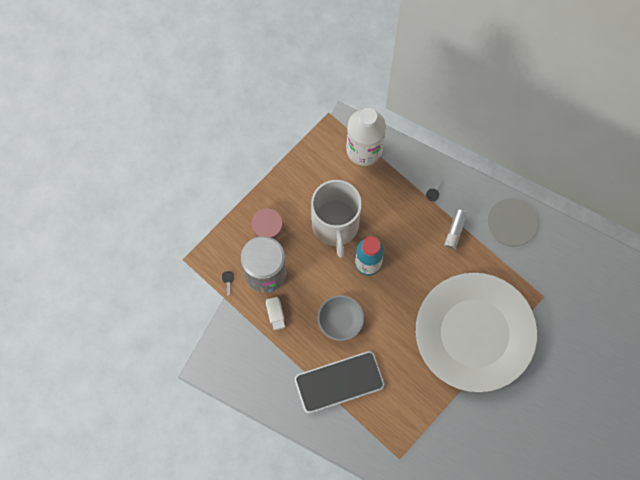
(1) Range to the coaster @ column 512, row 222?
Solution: 2.02 m.
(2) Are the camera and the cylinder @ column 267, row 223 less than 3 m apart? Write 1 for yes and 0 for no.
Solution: 1
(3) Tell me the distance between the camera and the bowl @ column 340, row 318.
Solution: 1.97 m.
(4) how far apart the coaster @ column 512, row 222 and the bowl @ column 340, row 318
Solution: 0.36 m.
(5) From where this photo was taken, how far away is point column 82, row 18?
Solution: 2.85 m.
